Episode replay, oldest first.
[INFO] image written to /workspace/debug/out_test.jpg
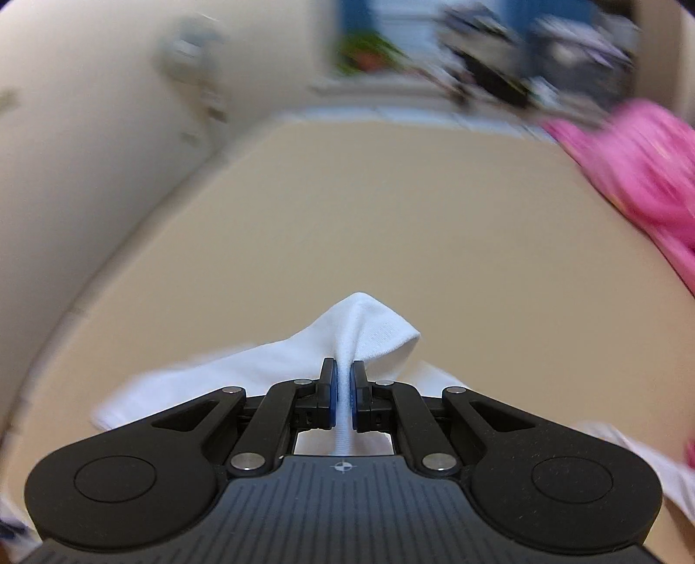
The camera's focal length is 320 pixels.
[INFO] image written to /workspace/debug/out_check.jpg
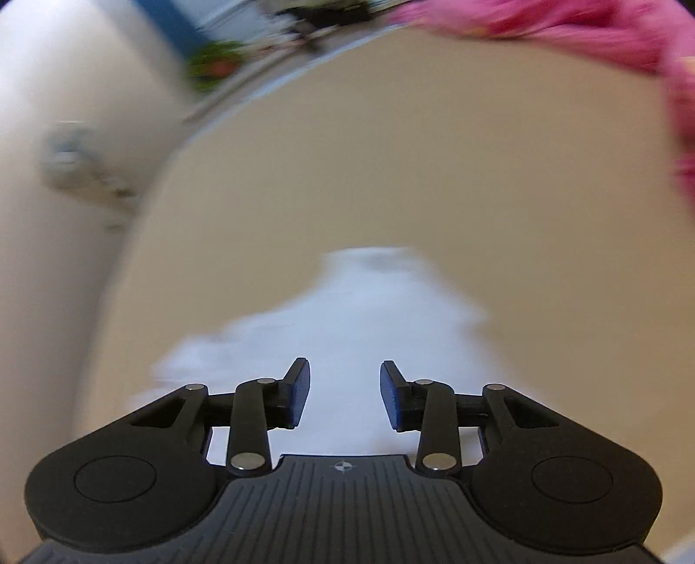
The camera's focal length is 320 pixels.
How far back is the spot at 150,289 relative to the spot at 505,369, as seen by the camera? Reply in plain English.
Looks like 0.34 metres.
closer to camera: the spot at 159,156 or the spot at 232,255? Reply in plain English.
I'd say the spot at 232,255.
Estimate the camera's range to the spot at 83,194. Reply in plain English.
Depth: 1.47 metres.
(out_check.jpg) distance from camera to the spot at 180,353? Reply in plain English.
Roughly 0.40 metres.
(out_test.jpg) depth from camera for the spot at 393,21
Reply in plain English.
The depth is 1.56 metres.
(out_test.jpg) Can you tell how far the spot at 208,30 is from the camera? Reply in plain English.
Maybe 1.09 metres.
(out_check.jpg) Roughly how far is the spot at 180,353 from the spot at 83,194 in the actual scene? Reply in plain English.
roughly 1.94 metres
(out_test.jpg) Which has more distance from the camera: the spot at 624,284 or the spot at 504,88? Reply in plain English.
The spot at 504,88, I'd say.
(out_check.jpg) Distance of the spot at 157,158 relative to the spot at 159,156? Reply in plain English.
0.03 metres or so.
